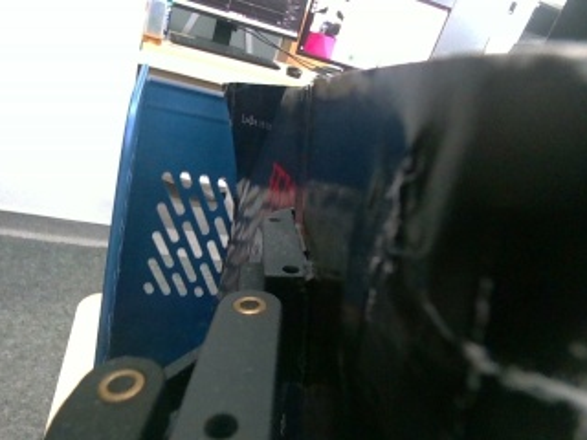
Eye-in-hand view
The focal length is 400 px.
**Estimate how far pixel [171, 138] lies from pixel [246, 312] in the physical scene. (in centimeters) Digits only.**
16.1

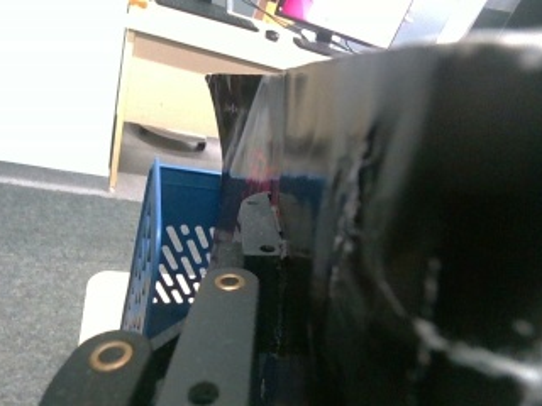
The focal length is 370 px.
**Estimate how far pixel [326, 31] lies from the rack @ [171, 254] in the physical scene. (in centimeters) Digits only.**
176.7

